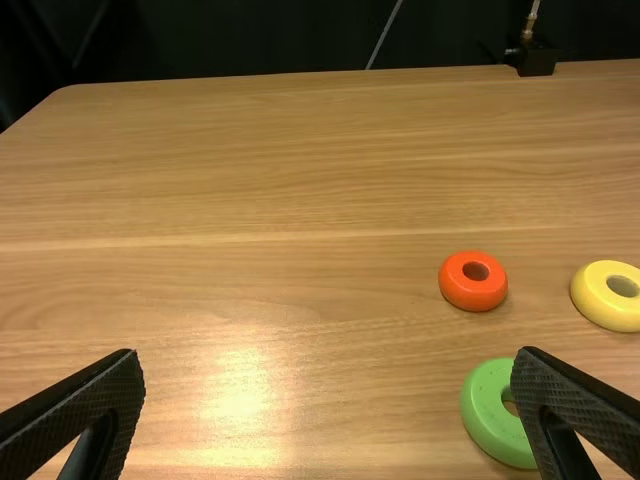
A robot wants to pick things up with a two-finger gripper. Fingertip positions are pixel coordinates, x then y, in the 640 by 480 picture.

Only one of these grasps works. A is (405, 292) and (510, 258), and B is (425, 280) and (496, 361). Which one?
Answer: A

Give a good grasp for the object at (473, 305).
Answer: [[422, 272], [521, 305]]

